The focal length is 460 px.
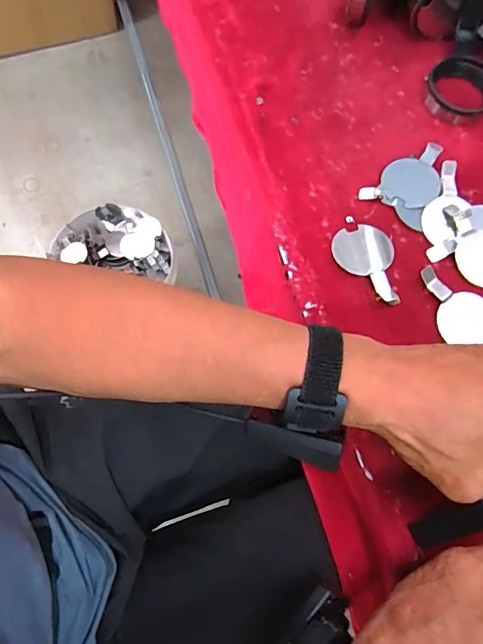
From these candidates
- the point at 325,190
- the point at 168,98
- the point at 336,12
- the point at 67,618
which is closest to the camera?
the point at 67,618

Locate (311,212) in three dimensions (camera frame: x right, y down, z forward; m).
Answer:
(0.063, -0.099, 0.448)

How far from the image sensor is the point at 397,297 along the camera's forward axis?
42.2 centimetres

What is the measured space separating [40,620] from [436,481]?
28.8 centimetres

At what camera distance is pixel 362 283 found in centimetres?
42.3

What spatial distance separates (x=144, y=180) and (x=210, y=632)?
3.739ft

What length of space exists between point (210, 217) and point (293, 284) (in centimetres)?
89.0

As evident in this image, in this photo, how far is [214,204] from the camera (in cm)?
125.6

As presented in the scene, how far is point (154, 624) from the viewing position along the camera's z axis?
368mm

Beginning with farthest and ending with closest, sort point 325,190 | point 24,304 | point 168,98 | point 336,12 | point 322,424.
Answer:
point 168,98 → point 336,12 → point 325,190 → point 322,424 → point 24,304

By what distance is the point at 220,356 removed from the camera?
0.27 metres

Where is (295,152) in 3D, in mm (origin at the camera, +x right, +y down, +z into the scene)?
(51, -160, 474)

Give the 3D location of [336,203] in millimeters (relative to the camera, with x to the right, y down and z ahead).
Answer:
(87, -107, 453)

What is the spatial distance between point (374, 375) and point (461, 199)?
0.27 metres

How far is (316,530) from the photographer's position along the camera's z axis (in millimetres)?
376

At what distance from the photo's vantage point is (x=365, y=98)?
0.51m

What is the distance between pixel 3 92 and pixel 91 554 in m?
1.35

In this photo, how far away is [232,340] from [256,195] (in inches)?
9.09

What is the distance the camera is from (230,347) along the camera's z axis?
26.6 cm

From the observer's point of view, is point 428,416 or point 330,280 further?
point 330,280

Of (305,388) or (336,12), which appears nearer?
(305,388)

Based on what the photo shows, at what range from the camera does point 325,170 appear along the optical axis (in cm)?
47.1

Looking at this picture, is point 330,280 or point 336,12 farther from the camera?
point 336,12
